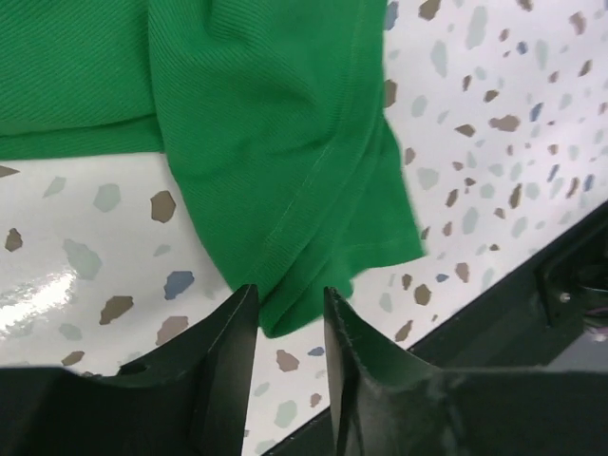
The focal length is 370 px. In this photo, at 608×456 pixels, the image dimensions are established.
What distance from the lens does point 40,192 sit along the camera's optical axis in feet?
0.530

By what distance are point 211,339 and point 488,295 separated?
0.911 feet

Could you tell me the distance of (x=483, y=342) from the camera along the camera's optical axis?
0.314 metres

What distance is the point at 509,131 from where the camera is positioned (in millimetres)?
273

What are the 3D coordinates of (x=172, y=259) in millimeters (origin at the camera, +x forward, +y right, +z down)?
(192, -72, 15)

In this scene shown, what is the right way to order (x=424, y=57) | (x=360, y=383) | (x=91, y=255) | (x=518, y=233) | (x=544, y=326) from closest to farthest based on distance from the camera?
(x=360, y=383) → (x=91, y=255) → (x=424, y=57) → (x=518, y=233) → (x=544, y=326)

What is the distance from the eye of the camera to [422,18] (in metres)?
0.221

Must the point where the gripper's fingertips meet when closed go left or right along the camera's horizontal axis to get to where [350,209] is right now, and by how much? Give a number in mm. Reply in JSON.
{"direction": "right", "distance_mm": 30}

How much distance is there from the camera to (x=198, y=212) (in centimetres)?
17.5

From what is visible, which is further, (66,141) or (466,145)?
(466,145)

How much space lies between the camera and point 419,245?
0.798 feet

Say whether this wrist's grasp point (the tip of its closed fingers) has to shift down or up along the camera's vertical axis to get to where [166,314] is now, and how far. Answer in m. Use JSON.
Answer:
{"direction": "down", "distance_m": 0.021}

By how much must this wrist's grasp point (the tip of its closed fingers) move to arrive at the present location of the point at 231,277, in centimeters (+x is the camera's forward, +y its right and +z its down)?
(4.0, -3.2, -0.1)

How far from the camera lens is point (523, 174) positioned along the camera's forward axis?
0.291m

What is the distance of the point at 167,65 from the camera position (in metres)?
0.143

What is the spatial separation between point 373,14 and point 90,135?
15.5 cm

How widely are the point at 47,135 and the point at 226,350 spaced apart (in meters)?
0.129

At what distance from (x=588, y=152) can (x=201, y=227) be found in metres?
0.333

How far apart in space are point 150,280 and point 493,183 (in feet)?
0.807

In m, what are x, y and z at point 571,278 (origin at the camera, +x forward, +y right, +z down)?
(0.337, 0.240, 0.044)

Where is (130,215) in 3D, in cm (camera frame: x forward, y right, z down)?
(17.9, -8.7, -0.8)

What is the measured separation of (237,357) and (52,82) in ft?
0.419

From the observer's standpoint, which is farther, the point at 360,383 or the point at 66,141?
the point at 66,141

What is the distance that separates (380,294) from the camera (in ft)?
0.846

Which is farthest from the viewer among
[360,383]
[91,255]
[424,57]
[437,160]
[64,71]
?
[437,160]

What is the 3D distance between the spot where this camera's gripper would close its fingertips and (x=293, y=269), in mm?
42

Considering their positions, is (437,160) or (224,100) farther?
(437,160)
